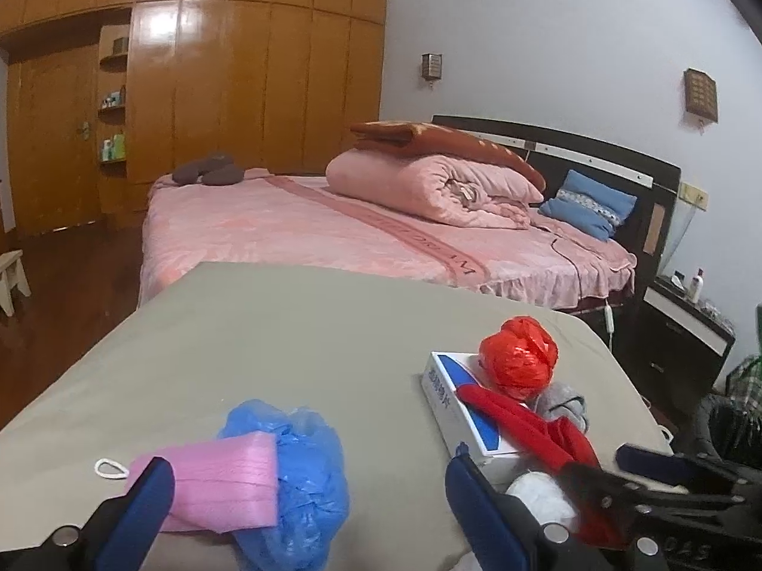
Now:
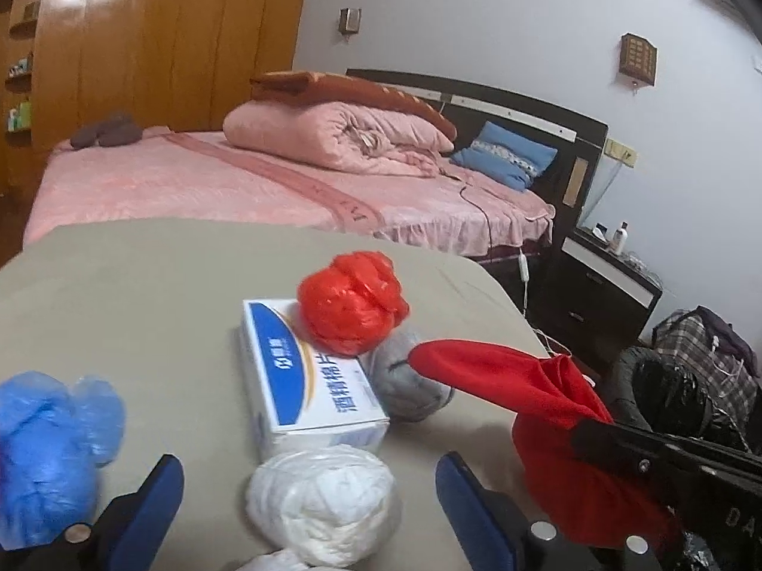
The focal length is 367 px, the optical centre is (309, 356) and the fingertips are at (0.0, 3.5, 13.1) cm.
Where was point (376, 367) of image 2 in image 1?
[539, 409]
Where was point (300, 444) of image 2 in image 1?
[503, 465]
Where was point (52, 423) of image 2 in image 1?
[304, 446]
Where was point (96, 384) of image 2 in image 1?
[310, 414]
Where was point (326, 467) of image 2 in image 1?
[534, 483]
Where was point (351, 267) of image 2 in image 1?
[525, 332]
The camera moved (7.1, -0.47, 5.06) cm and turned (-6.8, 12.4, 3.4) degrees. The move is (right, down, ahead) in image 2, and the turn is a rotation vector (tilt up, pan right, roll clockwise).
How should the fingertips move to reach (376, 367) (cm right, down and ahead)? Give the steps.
Match in image 1: (539, 409)
Lens distortion: too large to triangulate
Depth by eye ≈ 18.4 cm
Right of the camera = (x - centre x) × depth / focal length = (376 - 309) × 18.4 / 367 = 3.4 cm
Down from the camera = (y - centre y) × depth / focal length = (367 - 356) × 18.4 / 367 = 0.6 cm
Offset = (right, down, depth) - fingertips = (3.4, 0.6, 18.4) - (0.0, 3.5, 13.1) = (3.4, -2.9, 5.3) cm
Would the fingertips close on that exact spot? no
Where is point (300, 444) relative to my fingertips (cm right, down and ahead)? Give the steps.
Match in image 1: (503, 465)
Lens distortion: too large to triangulate
Depth by eye ≈ 15.5 cm
Right of the camera = (x - centre x) × depth / focal length = (300 - 309) × 15.5 / 367 = -0.4 cm
Down from the camera = (y - centre y) × depth / focal length = (444 - 356) × 15.5 / 367 = 3.7 cm
Offset = (right, down, depth) - fingertips = (-0.4, 3.7, 15.5) - (0.0, 3.5, 13.1) = (-0.4, 0.2, 2.4) cm
Would the fingertips close on that exact spot? no
